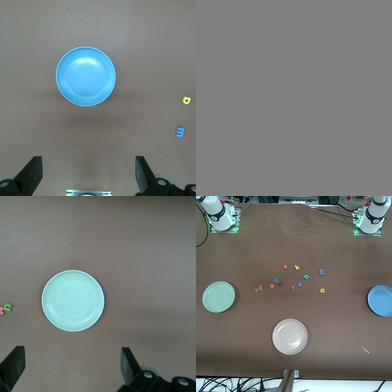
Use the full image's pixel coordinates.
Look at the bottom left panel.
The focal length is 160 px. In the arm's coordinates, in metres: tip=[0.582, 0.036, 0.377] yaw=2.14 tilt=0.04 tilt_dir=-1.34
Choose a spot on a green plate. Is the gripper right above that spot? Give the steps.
Green plate: at (73, 300)
Spot straight below the gripper: (85, 297)
Error right in the image ≈ -0.038 m
Error up in the image ≈ -0.008 m
Image right, in the arm's axes = (cos(yaw), sin(yaw)) = (cos(2.14), sin(2.14)) = (-0.539, 0.842)
Image up, in the arm's axes = (-sin(yaw), cos(yaw)) = (-0.842, -0.539)
Move = error right × image right + error up × image up = -0.038 × (-0.539, 0.842) + (-0.008) × (-0.842, -0.539) = (0.027, -0.028) m
Target = tip + move = (0.582, 0.036) + (0.027, -0.028) = (0.609, 0.008) m
Distance to move = √(0.027² + (-0.028)²) = 0.039 m
Lined up (within 0.02 m)? 0.039 ≥ 0.02, so no
